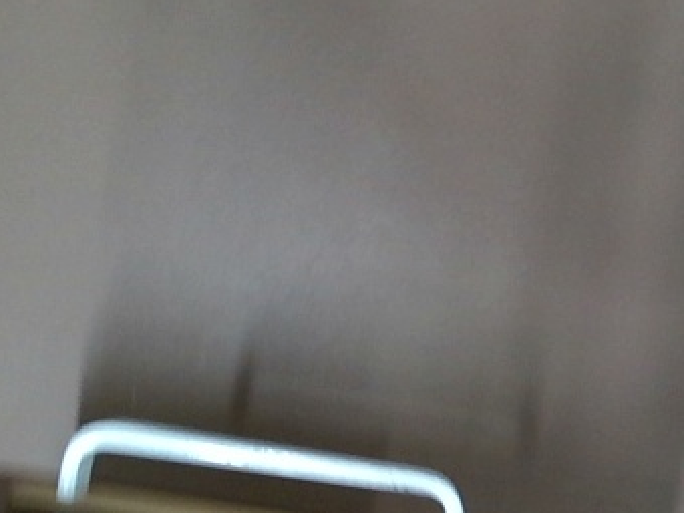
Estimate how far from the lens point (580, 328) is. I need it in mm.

Estimated at 441 mm.

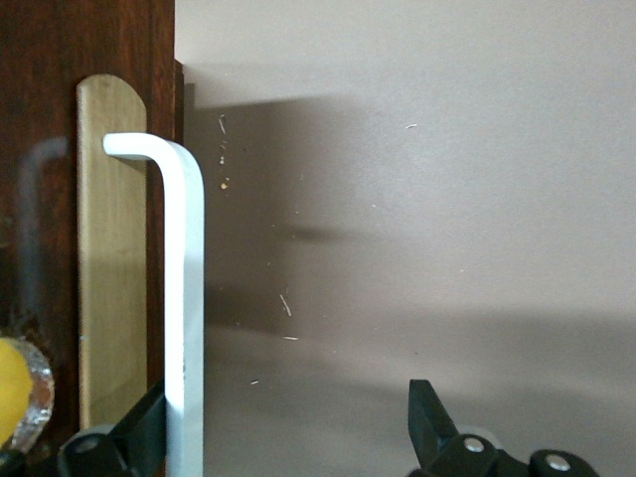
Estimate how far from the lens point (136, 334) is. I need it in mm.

Estimated at 160 mm.

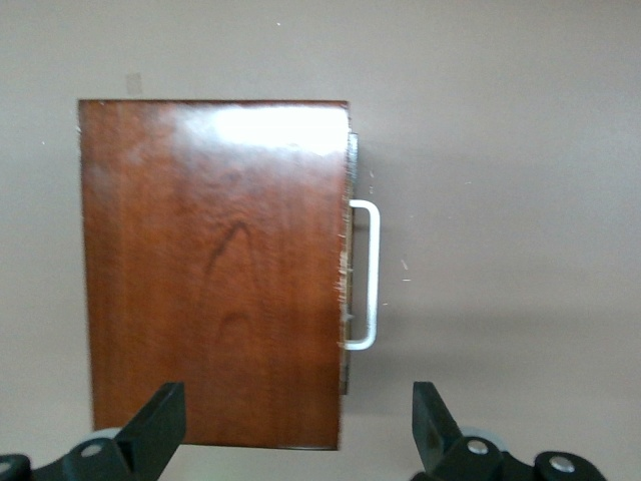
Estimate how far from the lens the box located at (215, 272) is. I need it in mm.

Estimated at 375 mm.

